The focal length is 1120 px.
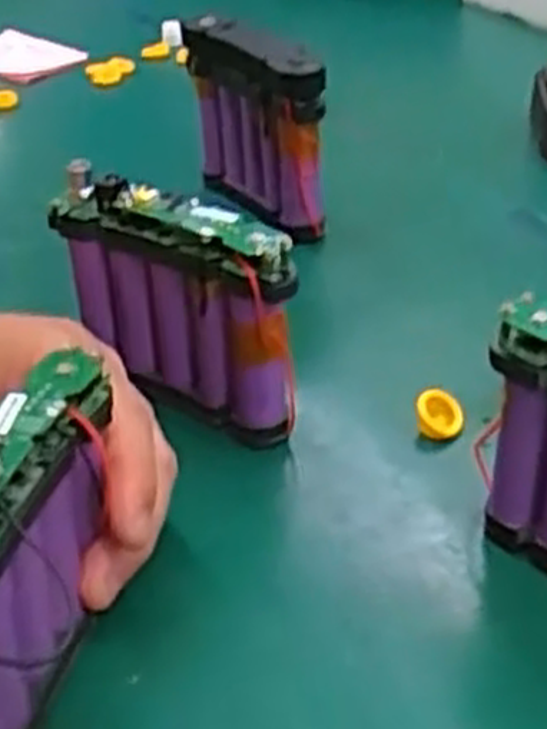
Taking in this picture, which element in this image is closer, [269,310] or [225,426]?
[269,310]

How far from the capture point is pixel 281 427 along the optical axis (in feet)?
1.501

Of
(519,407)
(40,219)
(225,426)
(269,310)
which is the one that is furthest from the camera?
(40,219)

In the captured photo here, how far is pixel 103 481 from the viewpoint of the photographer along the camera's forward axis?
0.349 meters

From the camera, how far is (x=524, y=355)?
0.369 m

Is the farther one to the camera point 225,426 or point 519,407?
point 225,426

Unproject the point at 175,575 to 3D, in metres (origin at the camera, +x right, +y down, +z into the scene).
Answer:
(-0.035, 0.076, 0.403)

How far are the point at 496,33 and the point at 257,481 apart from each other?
618 mm

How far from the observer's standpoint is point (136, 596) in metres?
0.391

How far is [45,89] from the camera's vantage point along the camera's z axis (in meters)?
0.845

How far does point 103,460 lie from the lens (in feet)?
1.145

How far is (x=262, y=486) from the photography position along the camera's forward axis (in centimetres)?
45.0

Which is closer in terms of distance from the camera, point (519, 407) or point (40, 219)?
point (519, 407)

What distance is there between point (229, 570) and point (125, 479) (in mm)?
83

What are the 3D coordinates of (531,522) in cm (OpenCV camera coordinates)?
(9.1, 5.6, 39.8)

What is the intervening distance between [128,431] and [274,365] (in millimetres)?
96

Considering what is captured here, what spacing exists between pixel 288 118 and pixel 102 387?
0.892ft

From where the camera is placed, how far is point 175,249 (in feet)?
1.444

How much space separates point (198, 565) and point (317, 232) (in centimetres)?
25.3

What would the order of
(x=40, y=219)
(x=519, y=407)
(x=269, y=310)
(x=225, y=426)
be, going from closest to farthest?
(x=519, y=407)
(x=269, y=310)
(x=225, y=426)
(x=40, y=219)

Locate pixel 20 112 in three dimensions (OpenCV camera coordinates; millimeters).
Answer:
(-188, -187, 834)

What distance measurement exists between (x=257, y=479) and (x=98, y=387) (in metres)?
0.119

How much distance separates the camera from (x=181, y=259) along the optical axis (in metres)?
0.441
